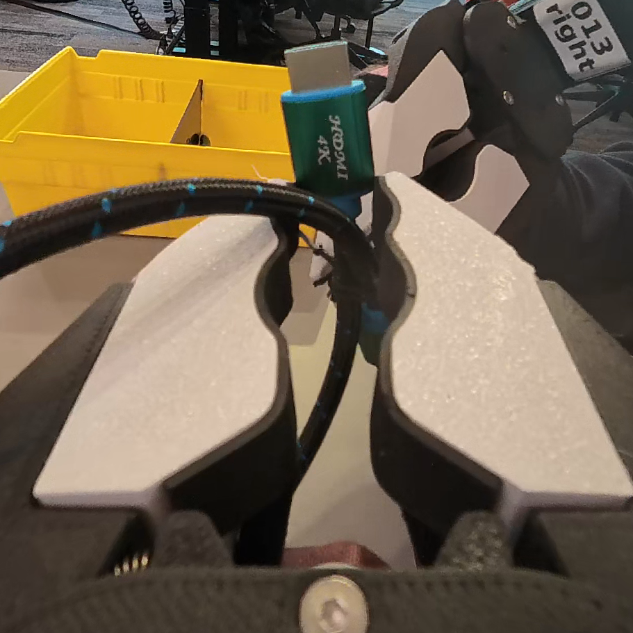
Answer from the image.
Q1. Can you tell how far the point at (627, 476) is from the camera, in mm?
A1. about 66 millimeters

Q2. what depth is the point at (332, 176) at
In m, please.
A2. about 0.125 meters

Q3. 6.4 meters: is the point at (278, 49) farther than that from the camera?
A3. no

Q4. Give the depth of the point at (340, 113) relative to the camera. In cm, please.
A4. about 11.7 centimeters

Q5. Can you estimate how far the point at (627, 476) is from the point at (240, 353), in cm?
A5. about 5.1 centimeters

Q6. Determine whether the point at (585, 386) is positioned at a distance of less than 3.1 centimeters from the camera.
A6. no

